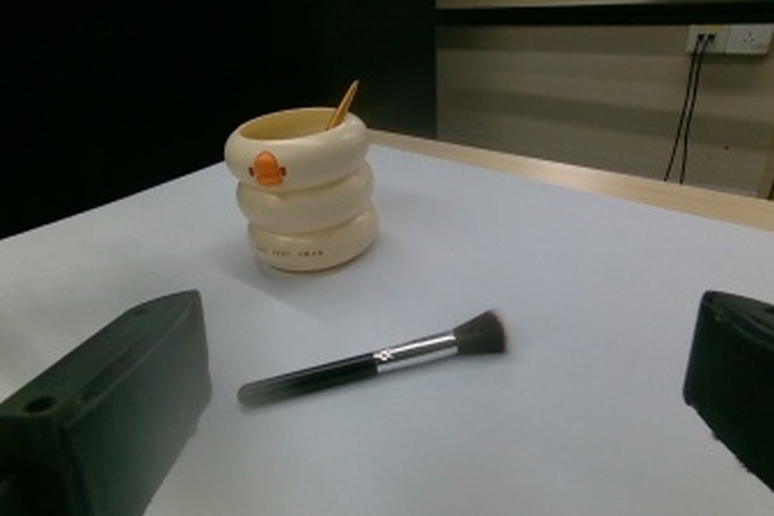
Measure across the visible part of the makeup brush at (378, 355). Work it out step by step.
Real size ≈ 14.2 cm
Endpoints: (243, 385), (502, 329)
Size in the image = √((502 - 243)² + (385 - 329)²) = 265 px
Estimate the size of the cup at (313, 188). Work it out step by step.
Real size ≈ 9.6 cm
Endpoints: (237, 198), (371, 181)
Size in the image = √((371 - 237)² + (198 - 181)²) = 135 px
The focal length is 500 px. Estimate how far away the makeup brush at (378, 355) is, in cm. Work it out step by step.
Depth = focal length × real size / size in the image = 500 × 14.2 / 265 = 26.8 cm
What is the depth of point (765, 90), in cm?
119.7
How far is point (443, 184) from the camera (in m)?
0.483
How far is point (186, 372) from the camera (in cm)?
8.0
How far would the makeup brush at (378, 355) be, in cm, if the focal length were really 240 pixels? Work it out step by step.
Depth = focal length × real size / size in the image = 240 × 14.2 / 265 = 12.9 cm
